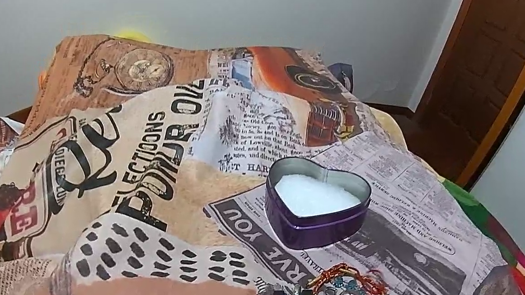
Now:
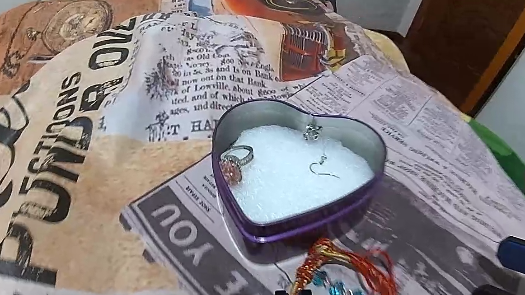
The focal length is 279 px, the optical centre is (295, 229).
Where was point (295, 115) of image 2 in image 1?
[316, 168]
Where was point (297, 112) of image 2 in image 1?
[318, 166]
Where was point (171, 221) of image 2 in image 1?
[235, 218]
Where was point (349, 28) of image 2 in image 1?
[359, 107]
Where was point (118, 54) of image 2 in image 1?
[193, 106]
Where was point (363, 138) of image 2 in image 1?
[357, 185]
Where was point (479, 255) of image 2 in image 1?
[431, 259]
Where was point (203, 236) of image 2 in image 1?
[256, 229]
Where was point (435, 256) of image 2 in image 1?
[399, 256]
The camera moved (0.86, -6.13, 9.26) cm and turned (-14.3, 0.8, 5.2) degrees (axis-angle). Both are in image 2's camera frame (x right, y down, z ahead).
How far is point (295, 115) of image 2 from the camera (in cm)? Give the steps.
Match in image 1: (316, 168)
Lens distortion: too large to triangulate
Depth ≈ 16.8 cm
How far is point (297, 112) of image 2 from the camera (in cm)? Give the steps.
Match in image 1: (318, 166)
Lens distortion: too large to triangulate
Depth ≈ 16.7 cm
